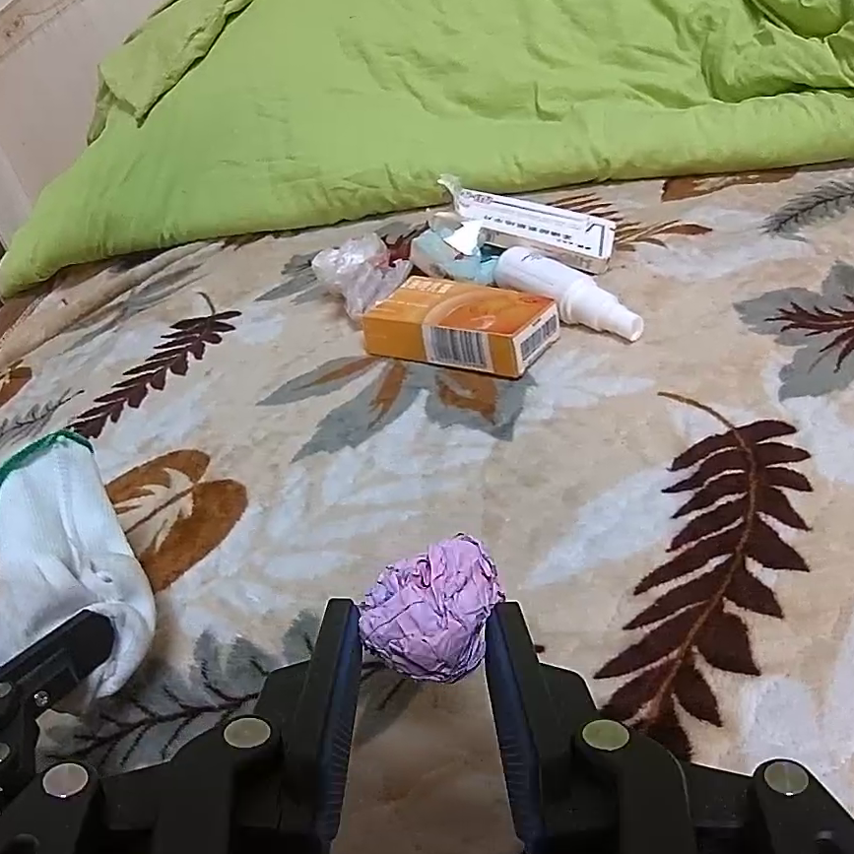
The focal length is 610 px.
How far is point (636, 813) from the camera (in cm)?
6.2
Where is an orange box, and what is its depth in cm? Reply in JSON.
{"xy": [458, 333], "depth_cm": 30.4}
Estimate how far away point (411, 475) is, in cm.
26.1
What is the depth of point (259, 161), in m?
0.555
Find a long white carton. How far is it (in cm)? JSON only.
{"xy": [548, 224], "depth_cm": 36.0}
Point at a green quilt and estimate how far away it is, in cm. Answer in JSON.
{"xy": [477, 56], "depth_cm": 51.3}
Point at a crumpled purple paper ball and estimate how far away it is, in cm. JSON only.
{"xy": [428, 609], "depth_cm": 12.0}
